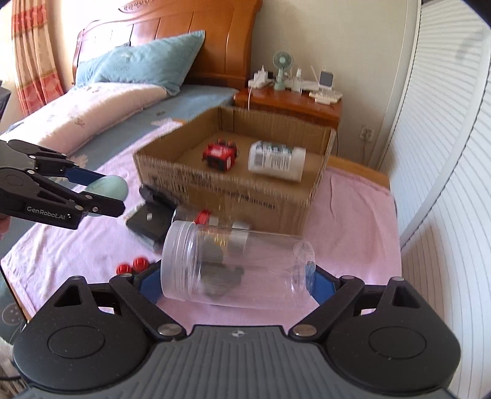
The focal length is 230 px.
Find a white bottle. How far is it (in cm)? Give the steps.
Pixel: (280, 161)
Edge pixels: (249, 156), (304, 165)
Size in pixels = √((304 − 249)² + (165 − 156)²) = 56 px
Real size ≈ 8.2 cm
Depth = focal length × real size ÷ size in pixels = 230 × 8.2 ÷ 56 = 33.7 cm
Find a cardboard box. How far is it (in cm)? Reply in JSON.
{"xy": [275, 205], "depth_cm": 24.4}
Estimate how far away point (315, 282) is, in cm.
11.5
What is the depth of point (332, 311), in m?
0.064
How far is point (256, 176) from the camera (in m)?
0.363
